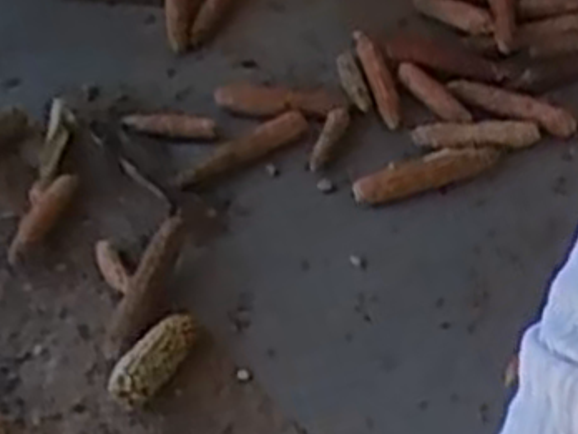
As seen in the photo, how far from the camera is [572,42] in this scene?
1296 millimetres

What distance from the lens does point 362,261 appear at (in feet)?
3.72

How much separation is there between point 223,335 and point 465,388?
0.23 metres

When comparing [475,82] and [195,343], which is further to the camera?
[475,82]

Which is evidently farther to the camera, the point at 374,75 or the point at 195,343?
the point at 374,75

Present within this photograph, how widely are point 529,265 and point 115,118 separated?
463 millimetres

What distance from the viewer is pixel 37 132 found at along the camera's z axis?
1309 mm

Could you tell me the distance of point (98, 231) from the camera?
1200 mm

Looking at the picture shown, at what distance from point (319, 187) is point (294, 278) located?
0.11m

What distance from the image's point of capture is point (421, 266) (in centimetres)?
111.7

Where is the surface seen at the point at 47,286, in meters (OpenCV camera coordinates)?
(-0.223, 0.067, 1.178)

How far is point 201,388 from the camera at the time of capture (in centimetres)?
107.6

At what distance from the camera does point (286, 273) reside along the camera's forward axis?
1.13 metres

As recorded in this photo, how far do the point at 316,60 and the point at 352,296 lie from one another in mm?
299

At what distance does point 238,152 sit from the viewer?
1232mm

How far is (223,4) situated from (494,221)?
0.41 metres

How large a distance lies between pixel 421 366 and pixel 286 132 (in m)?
0.32

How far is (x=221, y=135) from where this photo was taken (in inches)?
49.13

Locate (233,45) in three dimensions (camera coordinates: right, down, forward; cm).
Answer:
(-5.7, -18.4, 133.3)

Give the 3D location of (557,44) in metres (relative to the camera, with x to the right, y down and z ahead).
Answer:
(0.292, -0.190, 1.298)
